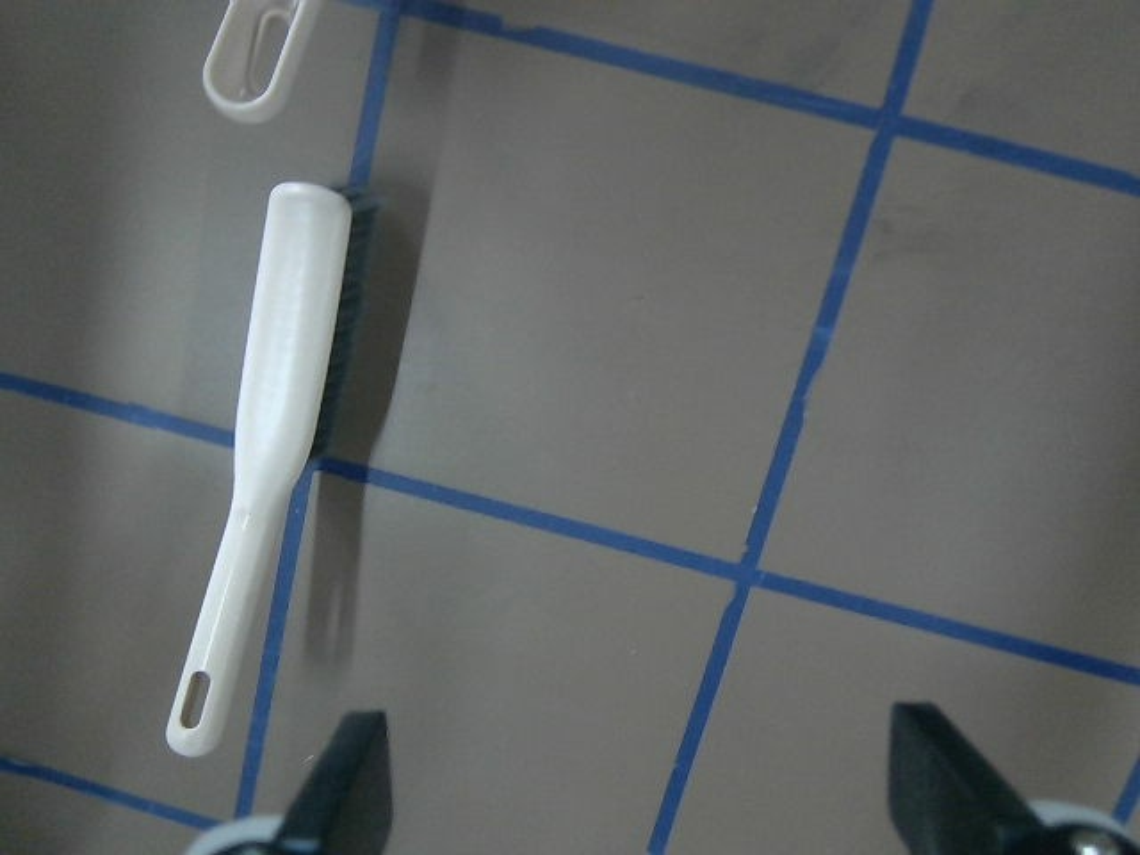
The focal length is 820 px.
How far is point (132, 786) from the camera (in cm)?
49.7
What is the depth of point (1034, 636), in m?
0.434
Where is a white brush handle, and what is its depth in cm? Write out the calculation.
Position in the image: (307, 218)
Edges: (207, 752), (317, 187)
Apparent size = √((317 − 207)² + (752 − 187)²) = 576 px
Real size ≈ 26.9 cm
Depth = focal length × real size ÷ apparent size = 820 × 26.9 ÷ 576 = 38.3 cm
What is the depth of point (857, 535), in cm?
43.1
